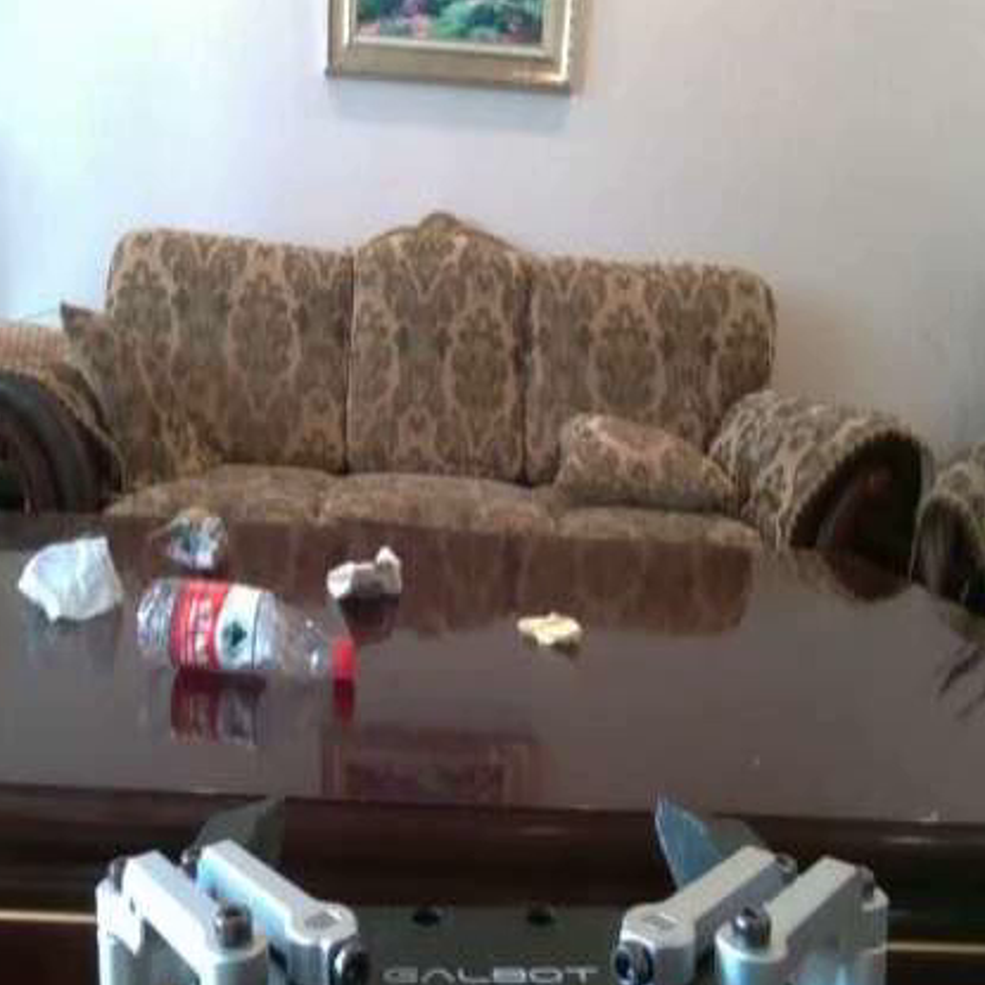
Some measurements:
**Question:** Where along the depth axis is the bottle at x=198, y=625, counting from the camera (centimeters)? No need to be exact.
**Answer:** 76 centimeters

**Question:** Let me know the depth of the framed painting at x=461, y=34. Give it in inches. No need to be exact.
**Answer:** 97 inches

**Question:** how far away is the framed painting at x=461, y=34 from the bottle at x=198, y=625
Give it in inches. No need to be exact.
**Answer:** 86 inches

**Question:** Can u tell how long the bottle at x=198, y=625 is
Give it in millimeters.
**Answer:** 212 millimeters

